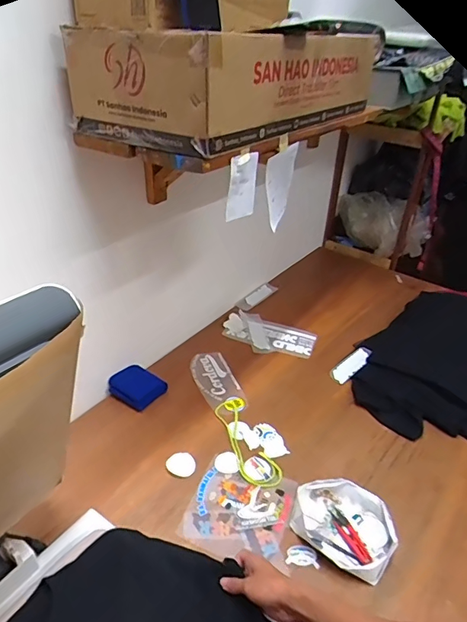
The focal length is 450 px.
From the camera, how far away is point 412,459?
1029 mm

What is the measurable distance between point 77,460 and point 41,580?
0.293 metres

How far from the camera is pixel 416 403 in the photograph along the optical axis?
3.702 feet

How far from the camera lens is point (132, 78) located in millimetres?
647

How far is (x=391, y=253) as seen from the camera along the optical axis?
5.827ft

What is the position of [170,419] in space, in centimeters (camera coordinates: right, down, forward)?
(-15.2, 26.3, 107.9)

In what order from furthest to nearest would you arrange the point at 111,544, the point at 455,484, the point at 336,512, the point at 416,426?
the point at 416,426
the point at 455,484
the point at 336,512
the point at 111,544

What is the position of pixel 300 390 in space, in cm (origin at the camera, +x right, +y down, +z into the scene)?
(18.5, 21.9, 122.9)

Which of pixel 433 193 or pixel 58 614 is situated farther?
pixel 433 193

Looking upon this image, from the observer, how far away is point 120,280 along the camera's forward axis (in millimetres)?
1197

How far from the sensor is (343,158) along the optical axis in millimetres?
1729

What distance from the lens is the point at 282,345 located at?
1348 millimetres

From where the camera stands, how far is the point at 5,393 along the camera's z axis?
53.0 centimetres

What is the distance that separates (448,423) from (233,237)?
85.4 centimetres

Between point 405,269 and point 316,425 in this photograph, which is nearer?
point 316,425

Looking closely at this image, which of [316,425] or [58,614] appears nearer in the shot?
[58,614]

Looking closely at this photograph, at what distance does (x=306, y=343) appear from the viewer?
4.449 feet

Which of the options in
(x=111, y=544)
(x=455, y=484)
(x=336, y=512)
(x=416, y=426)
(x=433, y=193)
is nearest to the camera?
(x=111, y=544)

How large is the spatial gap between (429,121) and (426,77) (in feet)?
1.278

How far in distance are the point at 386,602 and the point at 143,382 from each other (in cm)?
69.6

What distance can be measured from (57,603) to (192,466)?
377 mm

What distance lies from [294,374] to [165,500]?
1.663 ft

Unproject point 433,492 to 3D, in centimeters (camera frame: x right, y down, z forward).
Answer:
(43.0, 39.0, 96.0)
